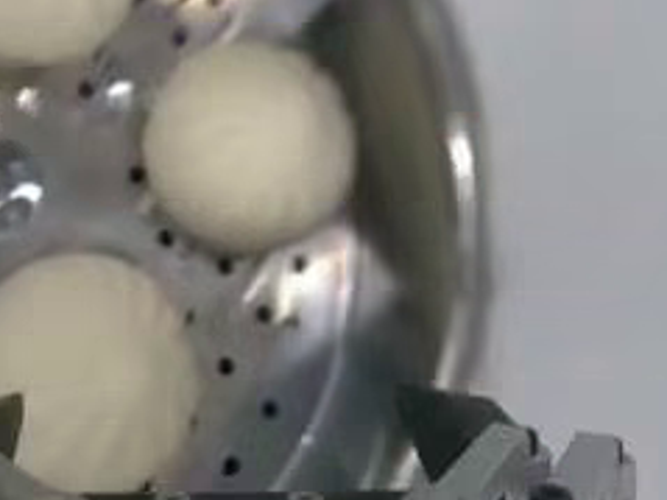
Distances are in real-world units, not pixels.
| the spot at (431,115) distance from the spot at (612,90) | 22.6 cm |
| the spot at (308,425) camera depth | 32.9 cm |
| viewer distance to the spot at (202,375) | 31.6 cm |
